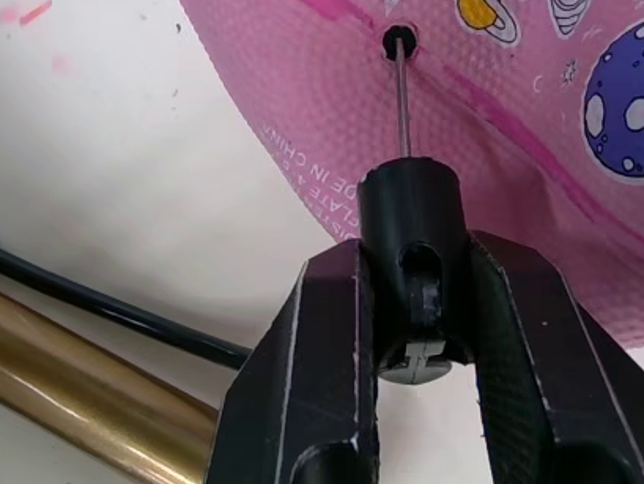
Question: Assess if the surface at [214, 358] is at a larger distance from the camera than the black fitting seen at [405, 256]. Yes or no?
Answer: Yes.

Question: What's the camera-distance offset of the surface at [377, 180] beyond the surface at [312, 371]? Roughly is fine.
Answer: 3 cm.

Question: What's the additional depth of the surface at [515, 126] compared with the surface at [588, 382]? Roughly is fine.
Answer: 5 cm.

Question: Pick the farther one: the surface at [348, 49] or the surface at [151, 426].
Answer: The surface at [151, 426].

Question: Estimate how far the black fitting seen at [405, 256] lies from the surface at [515, 126] in the physical scene. Roughly is fine.
Answer: 4 cm.

